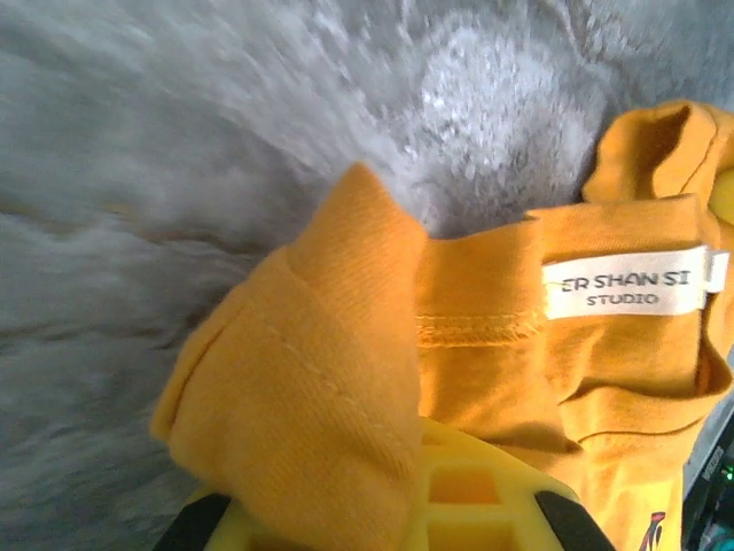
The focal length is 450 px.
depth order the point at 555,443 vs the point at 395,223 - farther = the point at 555,443
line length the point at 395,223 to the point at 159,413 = 4 centimetres
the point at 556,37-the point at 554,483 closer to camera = the point at 554,483
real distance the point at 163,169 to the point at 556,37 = 11 centimetres
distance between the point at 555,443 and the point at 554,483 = 3 centimetres
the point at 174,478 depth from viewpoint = 8 centimetres
